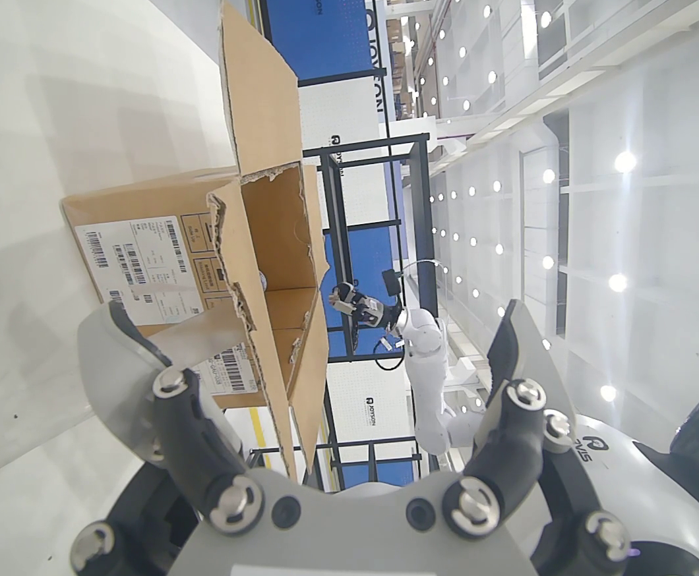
Report the depth value at point x=686, y=395. (Unit: metres)
3.34

Next: depth of point x=366, y=235 minus depth of point x=138, y=71. (Unit: metres)
2.92

Estimate how far from the lens point x=254, y=158 is. (Unit: metres)
0.29

